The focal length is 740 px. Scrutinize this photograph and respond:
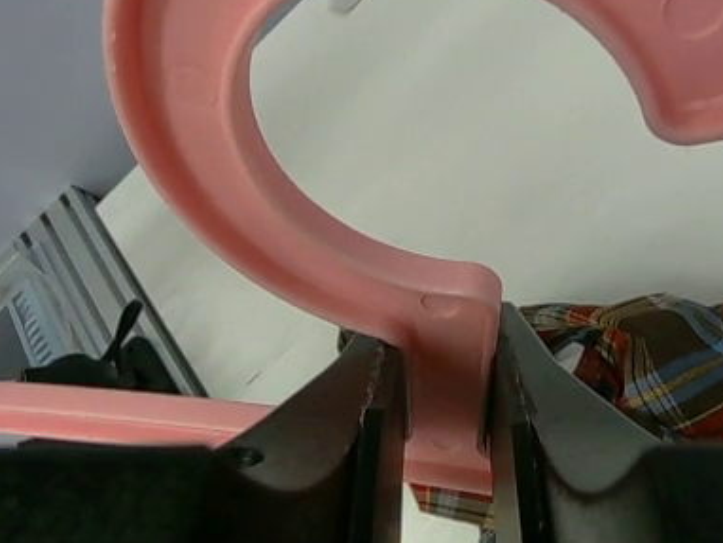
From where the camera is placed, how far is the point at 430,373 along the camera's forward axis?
0.401ft

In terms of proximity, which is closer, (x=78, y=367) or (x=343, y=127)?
(x=78, y=367)

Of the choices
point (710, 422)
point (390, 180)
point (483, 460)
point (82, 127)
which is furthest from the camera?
point (82, 127)

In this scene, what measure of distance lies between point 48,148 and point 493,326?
0.764m

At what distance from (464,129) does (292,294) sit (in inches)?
21.20

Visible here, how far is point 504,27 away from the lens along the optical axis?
638 millimetres

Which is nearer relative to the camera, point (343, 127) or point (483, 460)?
point (483, 460)

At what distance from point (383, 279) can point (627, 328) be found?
0.361 m

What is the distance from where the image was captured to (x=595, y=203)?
558 millimetres

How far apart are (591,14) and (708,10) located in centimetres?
1.3

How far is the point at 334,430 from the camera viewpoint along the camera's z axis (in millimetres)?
83

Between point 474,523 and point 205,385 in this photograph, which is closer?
point 474,523

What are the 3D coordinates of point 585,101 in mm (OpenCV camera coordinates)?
(184, -140, 584)

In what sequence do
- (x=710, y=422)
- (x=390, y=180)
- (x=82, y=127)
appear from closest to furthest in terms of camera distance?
(x=710, y=422), (x=390, y=180), (x=82, y=127)

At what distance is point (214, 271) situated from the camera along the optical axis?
709 millimetres

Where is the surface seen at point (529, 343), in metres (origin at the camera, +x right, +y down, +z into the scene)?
(0.025, 0.011, 0.111)

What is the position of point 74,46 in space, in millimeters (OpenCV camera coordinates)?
(-270, -214, 720)

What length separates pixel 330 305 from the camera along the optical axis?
0.379ft

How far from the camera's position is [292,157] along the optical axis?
70.4 centimetres

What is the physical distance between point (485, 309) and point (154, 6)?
61 mm

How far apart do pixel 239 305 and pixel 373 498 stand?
0.625 metres

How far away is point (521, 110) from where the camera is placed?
0.609 m

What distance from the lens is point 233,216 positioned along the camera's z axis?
0.107 metres
